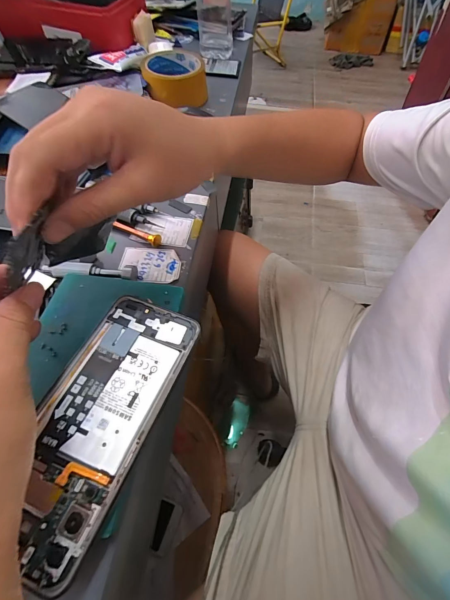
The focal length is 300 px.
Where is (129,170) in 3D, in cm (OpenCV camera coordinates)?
(-5.9, -8.6, 19.2)

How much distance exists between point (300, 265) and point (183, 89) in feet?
2.677

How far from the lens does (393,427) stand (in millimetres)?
300

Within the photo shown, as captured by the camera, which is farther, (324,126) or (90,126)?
(324,126)

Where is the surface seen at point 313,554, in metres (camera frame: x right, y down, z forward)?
(0.105, 0.274, 0.376)

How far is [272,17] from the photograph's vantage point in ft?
5.757

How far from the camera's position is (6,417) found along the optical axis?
0.536ft

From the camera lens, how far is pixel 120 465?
216mm

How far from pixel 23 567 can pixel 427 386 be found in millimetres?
318

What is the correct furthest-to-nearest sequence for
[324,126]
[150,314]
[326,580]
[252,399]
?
[252,399] > [326,580] > [324,126] > [150,314]

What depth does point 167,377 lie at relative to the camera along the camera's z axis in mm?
239

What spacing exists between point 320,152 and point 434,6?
2.403 meters

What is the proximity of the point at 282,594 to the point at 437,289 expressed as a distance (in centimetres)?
34.8

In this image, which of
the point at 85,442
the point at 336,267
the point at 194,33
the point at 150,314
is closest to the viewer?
the point at 85,442

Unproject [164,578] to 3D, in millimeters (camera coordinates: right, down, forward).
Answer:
(-89, 448, 605)

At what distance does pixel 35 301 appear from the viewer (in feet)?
0.714

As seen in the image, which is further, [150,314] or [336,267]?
[336,267]

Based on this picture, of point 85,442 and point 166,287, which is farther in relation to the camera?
point 166,287

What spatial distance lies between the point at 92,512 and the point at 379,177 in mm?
387

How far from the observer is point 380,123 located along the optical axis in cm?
30.0

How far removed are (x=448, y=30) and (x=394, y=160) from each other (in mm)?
1500

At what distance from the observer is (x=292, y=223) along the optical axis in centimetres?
123.5

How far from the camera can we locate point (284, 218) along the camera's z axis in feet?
4.058
